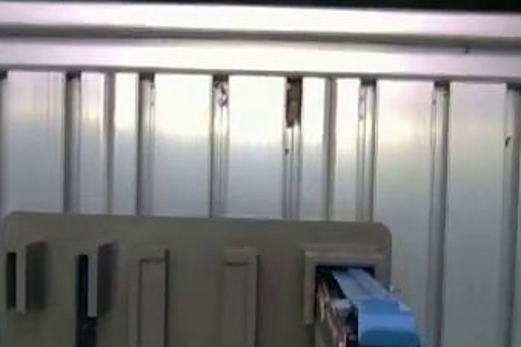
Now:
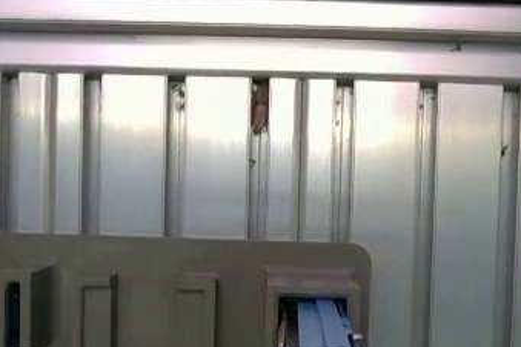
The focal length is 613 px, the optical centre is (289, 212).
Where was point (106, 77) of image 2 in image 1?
[158, 76]
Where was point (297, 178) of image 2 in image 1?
[326, 166]
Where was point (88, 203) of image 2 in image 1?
[142, 187]
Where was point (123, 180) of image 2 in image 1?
[173, 167]
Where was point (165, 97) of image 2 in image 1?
[210, 94]
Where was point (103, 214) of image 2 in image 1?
[155, 197]
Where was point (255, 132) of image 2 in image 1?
[289, 125]
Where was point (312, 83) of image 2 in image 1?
[340, 82]
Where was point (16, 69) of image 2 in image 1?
[78, 70]
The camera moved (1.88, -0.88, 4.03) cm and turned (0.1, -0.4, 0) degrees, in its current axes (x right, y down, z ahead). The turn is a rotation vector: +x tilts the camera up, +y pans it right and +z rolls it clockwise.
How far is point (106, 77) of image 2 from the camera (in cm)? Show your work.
Match in image 1: (158, 76)
Lens distortion: small
With the camera's turn undone = (158, 76) rotated by (-0.1, 0.4, 0) degrees = (163, 77)
Shift in x = 163 - 106 = 57 px
Pixels from centre = 163 - 289 = -126 px
Depth = (focal length * move right - pixels from centre * move ahead) / shift = (613 * 1.88 - (-126) * 4.03) / 57 = (1152.44 - (-507.78)) / 57 = 1660.22 / 57 = 29.1 cm
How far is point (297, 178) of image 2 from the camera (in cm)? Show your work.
Match in image 1: (326, 166)
Lens distortion: small
With the camera's turn undone = (326, 166) rotated by (-0.1, 0.4, 0) degrees = (330, 167)
Shift in x = 330 - 297 = 33 px
Pixels from centre = 330 - 289 = 41 px
Depth = (focal length * move right - pixels from centre * move ahead) / shift = (613 * 1.88 - 41 * 4.03) / 33 = (1152.44 - 165.23) / 33 = 987.21 / 33 = 29.9 cm
